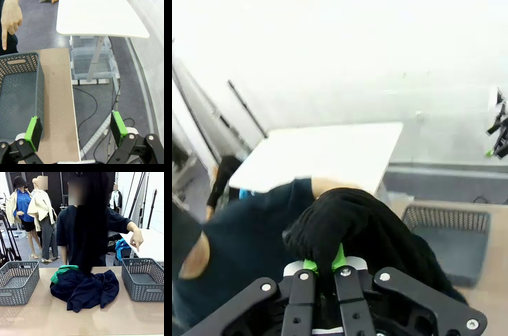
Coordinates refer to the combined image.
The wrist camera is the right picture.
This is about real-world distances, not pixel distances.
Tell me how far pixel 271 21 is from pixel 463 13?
1419 millimetres

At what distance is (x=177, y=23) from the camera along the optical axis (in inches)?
82.63

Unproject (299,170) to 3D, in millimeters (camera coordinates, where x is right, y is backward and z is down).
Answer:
(-238, -1489, 14)

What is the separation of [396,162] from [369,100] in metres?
0.707

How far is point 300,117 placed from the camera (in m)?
2.519

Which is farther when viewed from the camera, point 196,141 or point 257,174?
point 196,141

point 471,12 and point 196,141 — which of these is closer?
point 471,12

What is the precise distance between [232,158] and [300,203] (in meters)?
2.628

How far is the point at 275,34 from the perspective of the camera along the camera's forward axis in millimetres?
1820

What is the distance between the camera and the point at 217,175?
2.925 m

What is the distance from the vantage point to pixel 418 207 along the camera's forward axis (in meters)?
0.842

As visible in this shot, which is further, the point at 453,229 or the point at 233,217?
the point at 453,229

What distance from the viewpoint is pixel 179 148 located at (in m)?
5.019

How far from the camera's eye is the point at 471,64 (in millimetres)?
1360

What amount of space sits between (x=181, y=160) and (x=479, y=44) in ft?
19.540

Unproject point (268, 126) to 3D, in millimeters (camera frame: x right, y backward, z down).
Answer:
(-837, -2887, -494)

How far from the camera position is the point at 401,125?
140.6 cm
